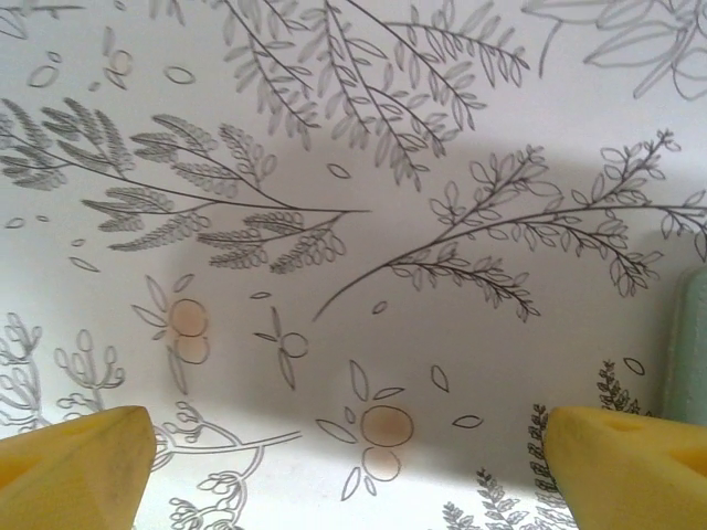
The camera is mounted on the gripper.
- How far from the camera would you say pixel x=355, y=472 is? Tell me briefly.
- Around 4.3 in.
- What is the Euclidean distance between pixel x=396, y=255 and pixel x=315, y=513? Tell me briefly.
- Around 2.8 in, point to point.
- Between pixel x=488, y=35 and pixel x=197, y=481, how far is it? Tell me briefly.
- Roughly 5.3 in in a straight line.
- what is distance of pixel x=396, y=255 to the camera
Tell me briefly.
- 4.0 in from the camera.
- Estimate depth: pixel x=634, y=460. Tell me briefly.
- 2.9 in, roughly.
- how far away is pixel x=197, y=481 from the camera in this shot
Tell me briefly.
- Maybe 4.6 in.
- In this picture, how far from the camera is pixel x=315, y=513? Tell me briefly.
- It's 4.4 in away.
